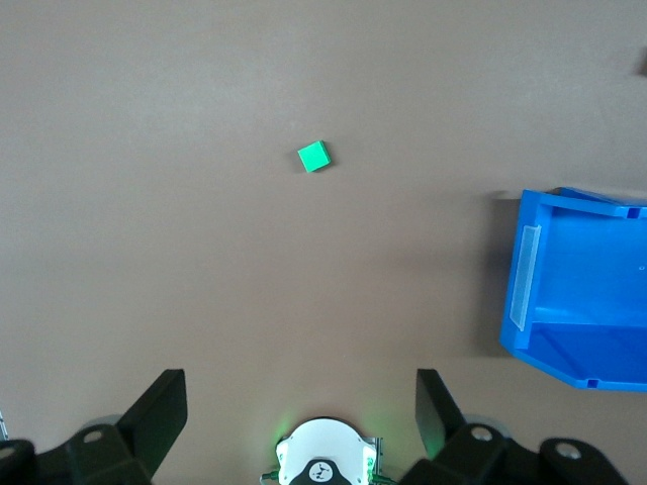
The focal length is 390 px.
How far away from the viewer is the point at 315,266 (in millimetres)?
643

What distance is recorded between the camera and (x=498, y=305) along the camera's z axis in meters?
0.64

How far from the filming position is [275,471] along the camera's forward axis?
758 mm

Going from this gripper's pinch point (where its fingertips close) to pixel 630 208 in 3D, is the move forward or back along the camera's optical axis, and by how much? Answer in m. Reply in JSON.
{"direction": "forward", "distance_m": 0.278}

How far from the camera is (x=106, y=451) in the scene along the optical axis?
100 mm

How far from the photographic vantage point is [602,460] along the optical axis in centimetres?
9.4

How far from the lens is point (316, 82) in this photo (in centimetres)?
56.6

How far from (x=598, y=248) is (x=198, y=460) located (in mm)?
816

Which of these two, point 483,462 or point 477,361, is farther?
point 477,361

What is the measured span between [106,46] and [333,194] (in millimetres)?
400

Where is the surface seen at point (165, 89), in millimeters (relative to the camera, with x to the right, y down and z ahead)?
(-241, -236, 584)

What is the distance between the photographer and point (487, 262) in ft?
2.03

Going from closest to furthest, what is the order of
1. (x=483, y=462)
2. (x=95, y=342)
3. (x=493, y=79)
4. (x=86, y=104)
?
(x=483, y=462)
(x=493, y=79)
(x=86, y=104)
(x=95, y=342)

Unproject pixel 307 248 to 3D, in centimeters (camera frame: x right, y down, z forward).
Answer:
(-3.0, 0.2, 63.6)

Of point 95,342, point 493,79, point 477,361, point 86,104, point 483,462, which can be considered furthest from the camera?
point 95,342

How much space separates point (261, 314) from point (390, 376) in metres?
0.25

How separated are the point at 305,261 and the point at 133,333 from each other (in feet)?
1.14

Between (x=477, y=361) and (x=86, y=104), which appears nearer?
(x=86, y=104)

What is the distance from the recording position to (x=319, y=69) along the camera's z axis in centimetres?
56.1

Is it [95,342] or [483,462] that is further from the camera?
[95,342]

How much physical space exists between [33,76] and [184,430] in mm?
662

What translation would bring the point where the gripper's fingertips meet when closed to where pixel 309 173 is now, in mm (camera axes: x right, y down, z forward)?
(-15, -175, 438)

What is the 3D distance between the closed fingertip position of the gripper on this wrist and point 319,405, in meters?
0.60

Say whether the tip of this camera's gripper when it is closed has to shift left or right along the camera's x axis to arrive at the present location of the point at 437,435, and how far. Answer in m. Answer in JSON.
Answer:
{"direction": "right", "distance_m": 0.045}

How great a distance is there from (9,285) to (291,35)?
0.65m

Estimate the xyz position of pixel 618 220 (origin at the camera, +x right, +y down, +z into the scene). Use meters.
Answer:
(0.441, -0.039, 0.586)

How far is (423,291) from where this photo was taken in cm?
64.1
